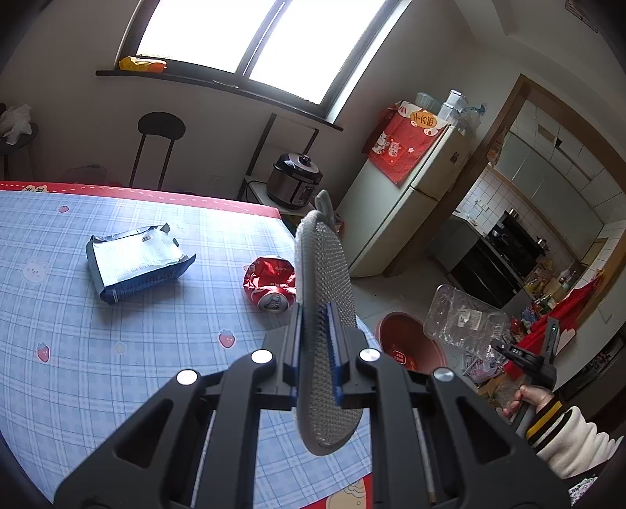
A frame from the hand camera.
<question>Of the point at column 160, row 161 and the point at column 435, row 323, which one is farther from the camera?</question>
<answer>point at column 160, row 161</answer>
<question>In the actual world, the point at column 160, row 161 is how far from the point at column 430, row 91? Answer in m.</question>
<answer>2.12</answer>
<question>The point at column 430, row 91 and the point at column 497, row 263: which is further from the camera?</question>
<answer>point at column 497, row 263</answer>
